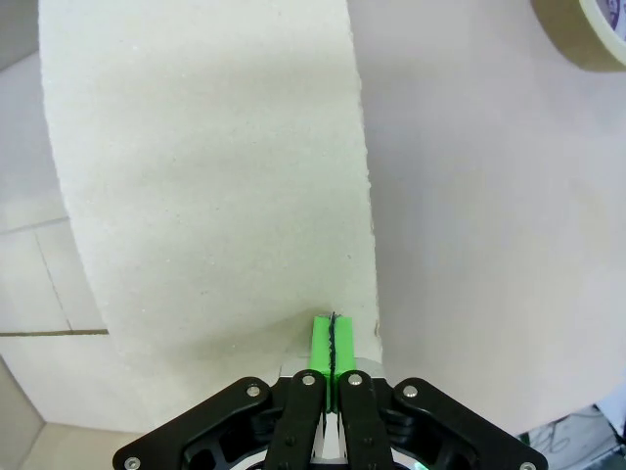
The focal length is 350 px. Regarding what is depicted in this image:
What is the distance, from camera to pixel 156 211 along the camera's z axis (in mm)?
120

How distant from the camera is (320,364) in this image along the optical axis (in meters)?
0.116

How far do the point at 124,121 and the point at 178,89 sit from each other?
2.2cm

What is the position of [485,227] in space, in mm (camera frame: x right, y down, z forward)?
(118, -11, 226)

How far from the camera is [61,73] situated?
0.092 metres

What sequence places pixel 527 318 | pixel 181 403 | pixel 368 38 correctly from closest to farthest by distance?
pixel 181 403
pixel 368 38
pixel 527 318

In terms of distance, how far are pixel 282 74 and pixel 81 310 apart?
241mm

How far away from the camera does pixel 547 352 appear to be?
271 mm

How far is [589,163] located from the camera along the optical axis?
0.695 ft

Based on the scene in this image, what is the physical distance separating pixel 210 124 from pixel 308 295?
74 mm

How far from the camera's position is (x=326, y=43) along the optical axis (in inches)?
4.24

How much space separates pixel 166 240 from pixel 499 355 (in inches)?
10.85

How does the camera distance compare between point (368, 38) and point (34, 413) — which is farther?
point (34, 413)

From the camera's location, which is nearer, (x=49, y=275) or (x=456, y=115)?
(x=456, y=115)

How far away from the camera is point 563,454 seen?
6.007ft

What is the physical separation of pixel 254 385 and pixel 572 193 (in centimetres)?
26.0

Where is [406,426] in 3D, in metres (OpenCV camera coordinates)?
(0.027, 0.054, 0.093)

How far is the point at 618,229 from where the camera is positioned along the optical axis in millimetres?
232

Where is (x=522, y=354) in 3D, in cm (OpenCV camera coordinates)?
(18.7, 10.0, 26.9)

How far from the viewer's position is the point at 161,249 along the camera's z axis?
0.407 ft

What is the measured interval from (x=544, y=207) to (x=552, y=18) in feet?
0.453

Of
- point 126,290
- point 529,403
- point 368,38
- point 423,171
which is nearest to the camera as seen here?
point 126,290

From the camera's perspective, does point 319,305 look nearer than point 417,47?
Yes
